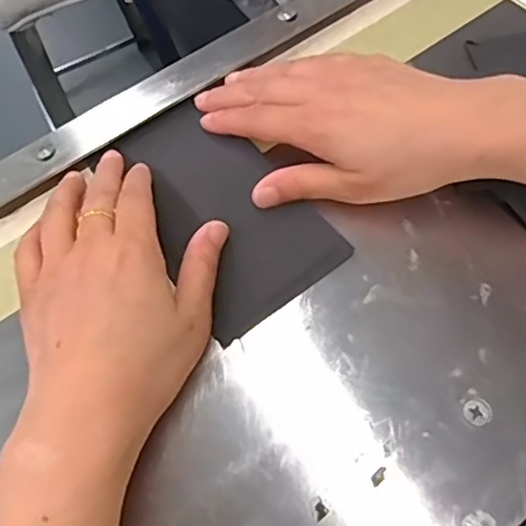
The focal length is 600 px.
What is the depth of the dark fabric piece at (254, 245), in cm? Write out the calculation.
Edges: (156, 117), (288, 304)
Real span ~ 12.9 cm
Span in the image = sqrt((288 - 156)**2 + (304 - 117)**2) = 229 px
Distance from the camera = focal length * real span / span in the image = 600 * 12.9 / 229 = 33.8 cm
